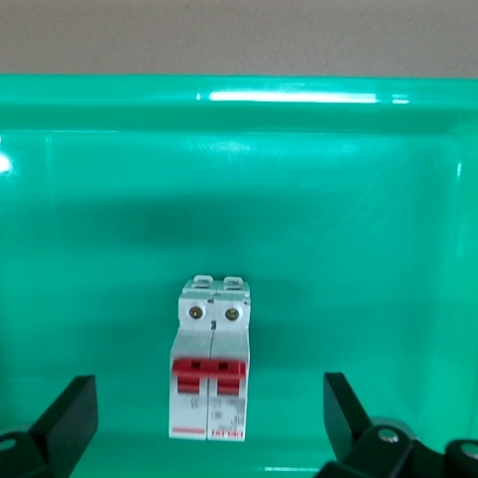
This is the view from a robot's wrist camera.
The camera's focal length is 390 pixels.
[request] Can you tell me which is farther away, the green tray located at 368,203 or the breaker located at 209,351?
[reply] the green tray
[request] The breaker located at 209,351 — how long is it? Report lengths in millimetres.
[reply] 81 mm
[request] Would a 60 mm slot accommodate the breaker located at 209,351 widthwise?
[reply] yep
